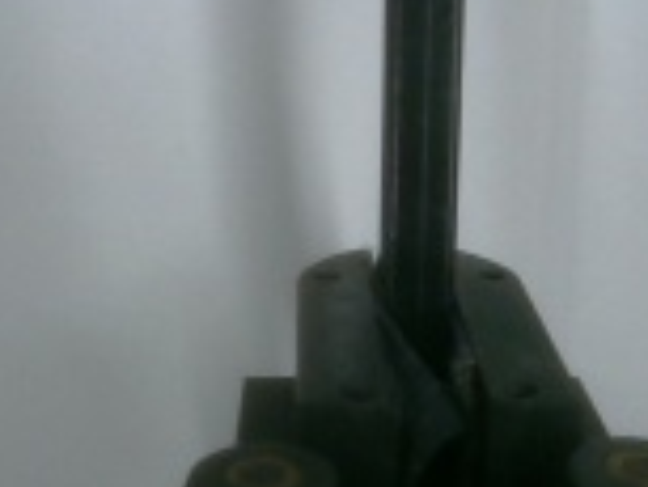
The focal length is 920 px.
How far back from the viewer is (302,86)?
283mm

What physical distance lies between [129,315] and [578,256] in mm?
148

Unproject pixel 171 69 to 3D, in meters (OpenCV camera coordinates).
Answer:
(-0.046, -0.052, 0.275)

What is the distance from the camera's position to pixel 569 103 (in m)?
0.298

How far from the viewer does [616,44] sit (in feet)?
0.975

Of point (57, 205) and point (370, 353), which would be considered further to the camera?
point (57, 205)

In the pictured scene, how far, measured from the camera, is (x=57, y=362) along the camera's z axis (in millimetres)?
284

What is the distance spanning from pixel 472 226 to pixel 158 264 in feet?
0.331

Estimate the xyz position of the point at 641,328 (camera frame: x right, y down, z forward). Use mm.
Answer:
(108, 29, 315)

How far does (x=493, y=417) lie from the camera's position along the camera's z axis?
8.0 centimetres

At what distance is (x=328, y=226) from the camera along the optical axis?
0.957ft

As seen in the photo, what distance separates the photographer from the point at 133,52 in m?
0.273

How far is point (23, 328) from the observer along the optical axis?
28.0cm

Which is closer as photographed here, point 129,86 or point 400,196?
point 400,196

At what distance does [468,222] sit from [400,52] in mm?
202

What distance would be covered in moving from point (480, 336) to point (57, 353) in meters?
0.216

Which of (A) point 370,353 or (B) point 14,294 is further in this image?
(B) point 14,294

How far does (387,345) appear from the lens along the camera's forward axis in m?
0.100

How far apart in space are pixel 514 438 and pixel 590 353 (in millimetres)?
245

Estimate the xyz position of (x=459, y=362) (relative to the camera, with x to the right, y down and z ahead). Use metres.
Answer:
(0.014, 0.012, 0.095)

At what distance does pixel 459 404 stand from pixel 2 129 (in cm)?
21.5
